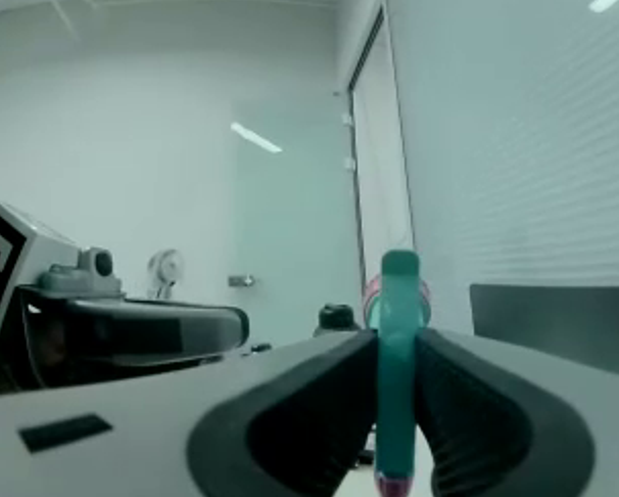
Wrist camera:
Measured from the camera, the spot at pixel (x=346, y=19) is 178.0 cm away.
Measured from the camera, the pink nozzle @ (x=397, y=375) is 10.8 cm away.
Measured from the camera, the spot at pixel (x=507, y=140) is 53.6 cm away.
Measured from the camera, the spot at pixel (x=246, y=244) is 205.0 cm away.
